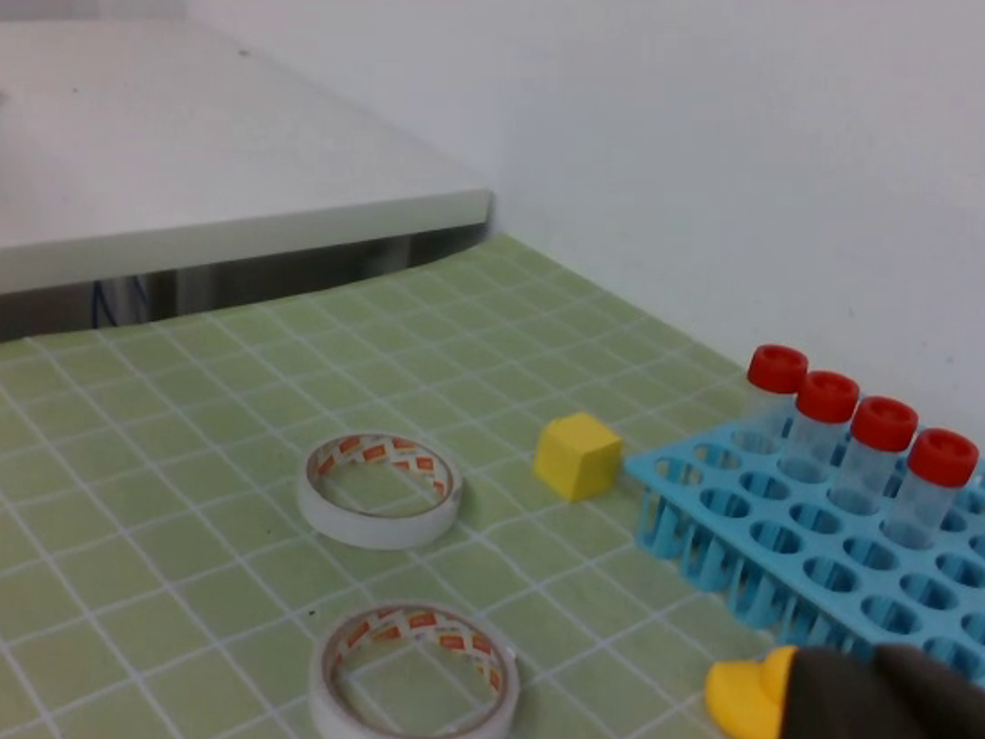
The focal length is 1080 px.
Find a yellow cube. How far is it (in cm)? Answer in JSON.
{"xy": [579, 448], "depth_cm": 63.9}
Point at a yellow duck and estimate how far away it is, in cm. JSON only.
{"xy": [743, 691], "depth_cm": 50.0}
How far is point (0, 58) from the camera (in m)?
1.101
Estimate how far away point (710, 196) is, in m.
0.792
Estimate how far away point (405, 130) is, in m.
1.062
